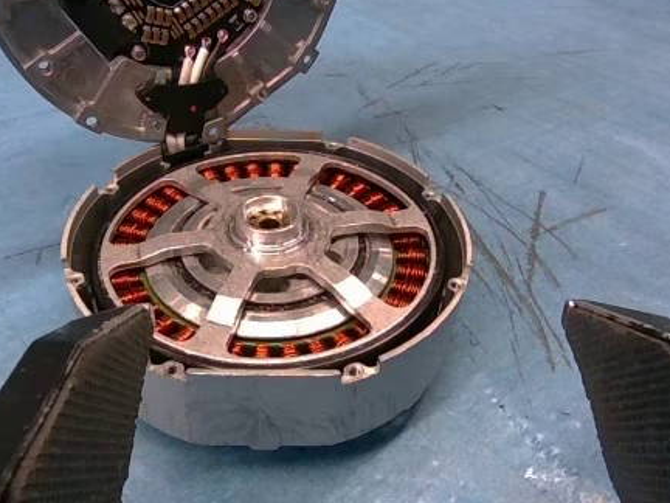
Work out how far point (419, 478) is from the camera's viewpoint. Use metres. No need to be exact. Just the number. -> 0.13
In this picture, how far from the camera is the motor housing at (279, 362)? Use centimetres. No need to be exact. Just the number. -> 12
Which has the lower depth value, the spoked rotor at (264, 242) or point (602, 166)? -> spoked rotor at (264, 242)
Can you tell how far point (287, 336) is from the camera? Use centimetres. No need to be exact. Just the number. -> 12
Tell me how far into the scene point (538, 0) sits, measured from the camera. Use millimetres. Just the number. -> 405
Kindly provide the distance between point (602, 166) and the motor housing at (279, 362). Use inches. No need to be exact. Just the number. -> 7
